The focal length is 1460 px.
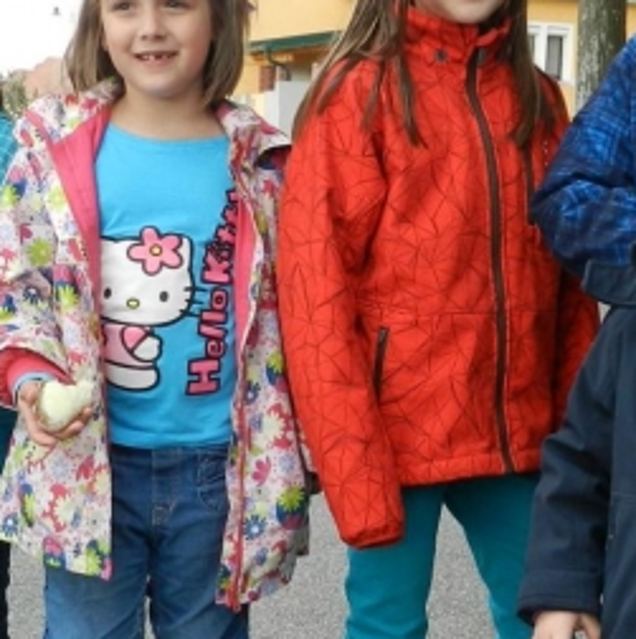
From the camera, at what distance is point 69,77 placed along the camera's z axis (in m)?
2.84

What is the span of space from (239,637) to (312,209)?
86 centimetres

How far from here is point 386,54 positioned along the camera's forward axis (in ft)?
8.55

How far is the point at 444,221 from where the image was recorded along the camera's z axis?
257 cm

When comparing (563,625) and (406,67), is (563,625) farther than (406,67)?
No

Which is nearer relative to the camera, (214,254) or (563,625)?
(563,625)

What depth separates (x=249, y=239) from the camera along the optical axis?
8.82 feet

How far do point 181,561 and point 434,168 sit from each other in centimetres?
86

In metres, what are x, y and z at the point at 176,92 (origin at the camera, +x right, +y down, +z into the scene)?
(-0.26, -0.41, 2.74)

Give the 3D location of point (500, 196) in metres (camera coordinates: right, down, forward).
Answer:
(0.32, -0.21, 2.58)

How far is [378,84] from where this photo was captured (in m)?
2.58

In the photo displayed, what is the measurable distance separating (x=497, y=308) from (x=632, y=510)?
65 centimetres

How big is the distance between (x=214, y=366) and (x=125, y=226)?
295 mm

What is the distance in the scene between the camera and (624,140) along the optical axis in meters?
2.36

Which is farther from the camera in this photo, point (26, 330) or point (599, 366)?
point (26, 330)

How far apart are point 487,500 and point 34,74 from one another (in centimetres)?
138

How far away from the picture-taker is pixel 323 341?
2.53 m

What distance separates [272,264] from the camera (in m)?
2.70

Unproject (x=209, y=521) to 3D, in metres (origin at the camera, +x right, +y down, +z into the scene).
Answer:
(-0.20, 0.37, 2.70)

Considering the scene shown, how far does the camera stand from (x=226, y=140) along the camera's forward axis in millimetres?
2771

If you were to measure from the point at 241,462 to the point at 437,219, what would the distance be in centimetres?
57
